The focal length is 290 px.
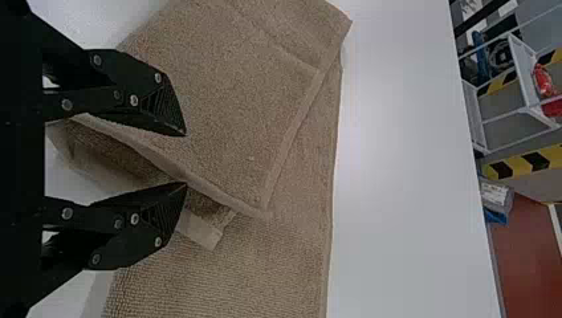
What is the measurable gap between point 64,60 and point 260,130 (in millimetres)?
174

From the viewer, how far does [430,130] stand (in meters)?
0.41

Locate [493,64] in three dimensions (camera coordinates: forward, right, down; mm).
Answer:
(2181, 1595, -716)

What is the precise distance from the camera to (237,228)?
0.779 ft

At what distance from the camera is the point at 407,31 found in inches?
18.76

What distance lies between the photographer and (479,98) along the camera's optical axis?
2175 mm

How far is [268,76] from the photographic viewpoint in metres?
0.30

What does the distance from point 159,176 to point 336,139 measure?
18.4cm

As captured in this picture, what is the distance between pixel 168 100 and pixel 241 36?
0.586 feet

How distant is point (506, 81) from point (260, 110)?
7.918ft

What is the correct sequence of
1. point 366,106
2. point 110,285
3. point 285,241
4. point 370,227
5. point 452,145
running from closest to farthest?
point 110,285
point 285,241
point 370,227
point 366,106
point 452,145

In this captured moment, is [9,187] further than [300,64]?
No

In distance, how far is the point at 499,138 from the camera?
194.1cm

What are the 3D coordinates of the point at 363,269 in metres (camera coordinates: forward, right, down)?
(0.285, 0.078, 0.111)

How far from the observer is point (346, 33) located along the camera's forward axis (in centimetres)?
37.6

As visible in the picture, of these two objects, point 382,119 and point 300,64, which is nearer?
point 300,64

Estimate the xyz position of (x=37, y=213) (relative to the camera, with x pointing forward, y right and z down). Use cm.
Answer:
(10.1, -8.8, 2.0)

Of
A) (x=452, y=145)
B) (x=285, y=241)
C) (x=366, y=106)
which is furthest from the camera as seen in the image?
(x=452, y=145)

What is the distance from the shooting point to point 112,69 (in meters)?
0.12

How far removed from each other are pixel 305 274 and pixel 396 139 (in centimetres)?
21.6

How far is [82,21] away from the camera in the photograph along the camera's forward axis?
23.3 cm

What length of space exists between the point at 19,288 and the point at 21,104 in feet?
0.21

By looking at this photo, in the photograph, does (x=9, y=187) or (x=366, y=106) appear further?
(x=366, y=106)
